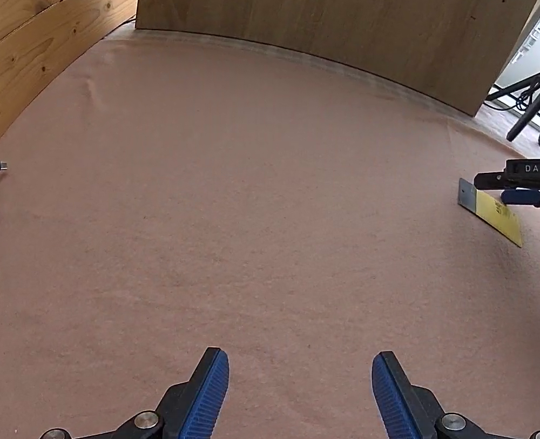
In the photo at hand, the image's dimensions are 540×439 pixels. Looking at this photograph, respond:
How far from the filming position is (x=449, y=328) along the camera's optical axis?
220 mm

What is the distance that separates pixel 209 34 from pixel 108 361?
0.434 meters

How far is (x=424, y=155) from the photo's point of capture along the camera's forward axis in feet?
1.115

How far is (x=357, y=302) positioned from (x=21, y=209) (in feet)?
0.897

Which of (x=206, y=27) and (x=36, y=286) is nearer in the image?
(x=36, y=286)

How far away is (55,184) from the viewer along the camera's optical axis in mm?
235

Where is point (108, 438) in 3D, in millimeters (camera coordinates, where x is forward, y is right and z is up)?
(70, -47, -58)

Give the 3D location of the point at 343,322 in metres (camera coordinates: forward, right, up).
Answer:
(0.210, 0.049, -0.068)

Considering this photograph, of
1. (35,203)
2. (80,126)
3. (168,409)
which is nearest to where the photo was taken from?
(168,409)

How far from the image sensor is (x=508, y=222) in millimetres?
309

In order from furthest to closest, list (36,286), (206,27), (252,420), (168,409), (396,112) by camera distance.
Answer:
1. (206,27)
2. (396,112)
3. (36,286)
4. (252,420)
5. (168,409)

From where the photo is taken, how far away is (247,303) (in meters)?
0.207

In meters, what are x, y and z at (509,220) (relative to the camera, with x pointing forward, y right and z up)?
(0.313, 0.274, 0.009)

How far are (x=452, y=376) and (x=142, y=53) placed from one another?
47.9 cm

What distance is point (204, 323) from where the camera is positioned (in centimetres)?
19.4

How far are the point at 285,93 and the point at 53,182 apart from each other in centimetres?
25.2

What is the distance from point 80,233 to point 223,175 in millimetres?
121

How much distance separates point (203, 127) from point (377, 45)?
0.286 meters

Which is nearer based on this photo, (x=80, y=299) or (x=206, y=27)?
(x=80, y=299)

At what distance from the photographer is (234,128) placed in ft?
0.996

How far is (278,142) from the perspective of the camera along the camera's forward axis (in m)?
0.301

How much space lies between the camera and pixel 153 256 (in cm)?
21.5

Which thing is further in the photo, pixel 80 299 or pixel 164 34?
pixel 164 34
